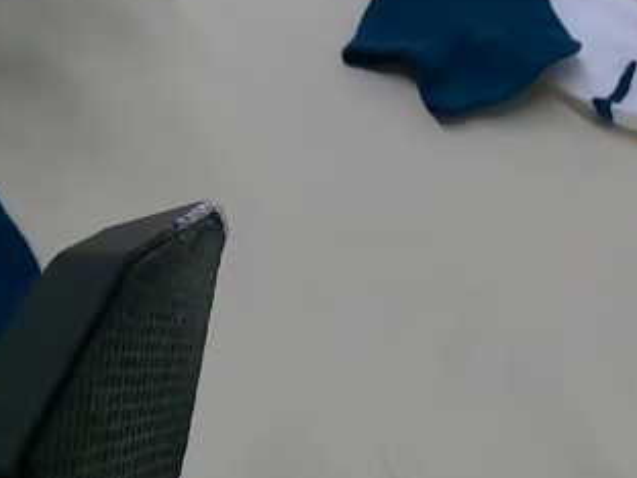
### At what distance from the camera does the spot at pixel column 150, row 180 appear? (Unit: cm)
28.0 centimetres or so.

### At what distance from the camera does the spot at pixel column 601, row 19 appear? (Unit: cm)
33.9 centimetres or so.

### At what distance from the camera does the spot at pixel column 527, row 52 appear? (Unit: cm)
30.9 centimetres or so.

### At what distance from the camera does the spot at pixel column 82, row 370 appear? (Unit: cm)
6.8 centimetres or so.

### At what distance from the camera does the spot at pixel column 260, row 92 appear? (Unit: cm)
30.9 centimetres or so.

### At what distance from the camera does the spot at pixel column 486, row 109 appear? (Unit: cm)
31.1 centimetres or so.

